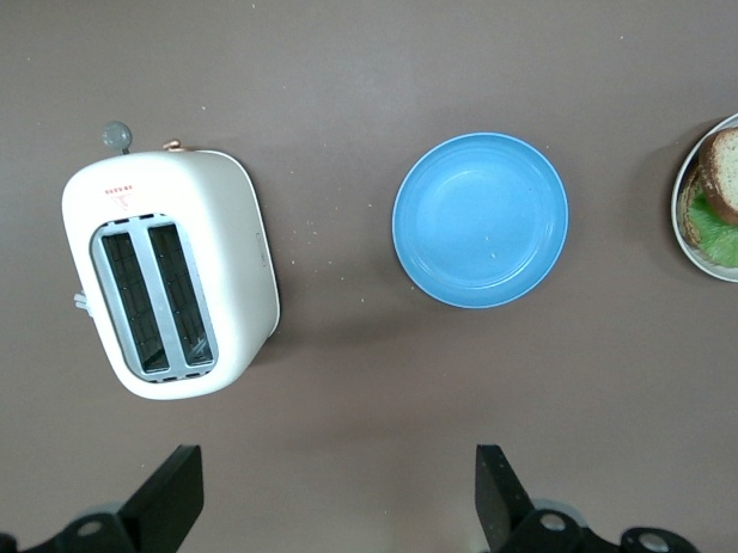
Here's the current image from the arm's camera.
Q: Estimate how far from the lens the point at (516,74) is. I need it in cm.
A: The point at (516,74) sits about 50.7 centimetres away.
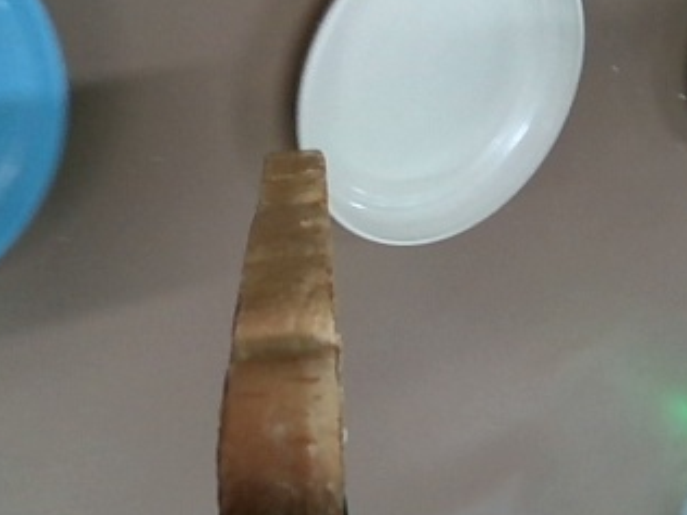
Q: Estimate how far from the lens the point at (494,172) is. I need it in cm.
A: The point at (494,172) sits about 54.7 centimetres away.
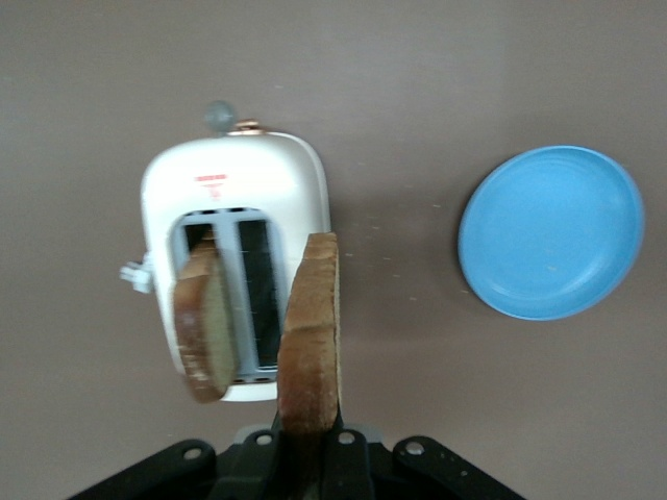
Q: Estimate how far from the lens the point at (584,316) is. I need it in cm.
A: The point at (584,316) sits about 49.5 centimetres away.
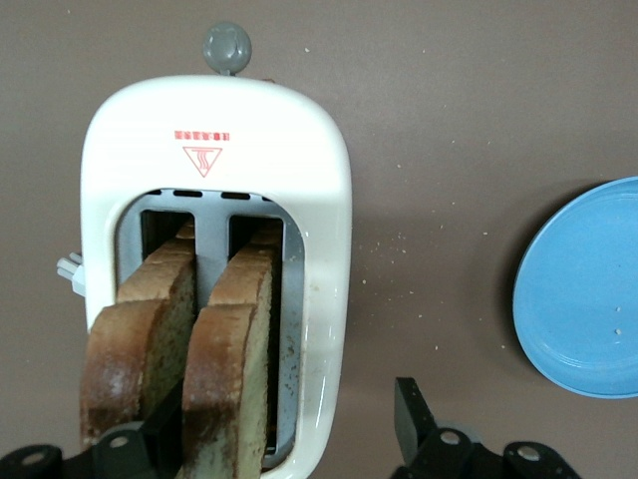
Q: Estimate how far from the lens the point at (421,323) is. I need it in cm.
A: The point at (421,323) sits about 35.8 centimetres away.
